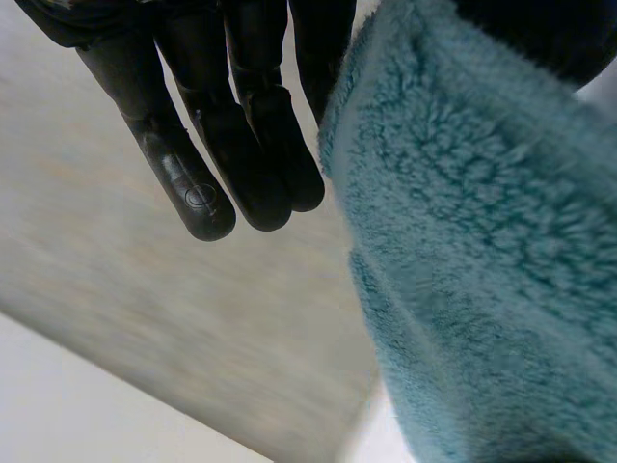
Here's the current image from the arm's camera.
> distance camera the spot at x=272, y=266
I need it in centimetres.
58.3
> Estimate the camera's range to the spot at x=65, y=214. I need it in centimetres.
55.6
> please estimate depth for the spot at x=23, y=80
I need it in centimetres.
55.1
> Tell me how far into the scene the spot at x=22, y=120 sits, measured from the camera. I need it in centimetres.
55.1
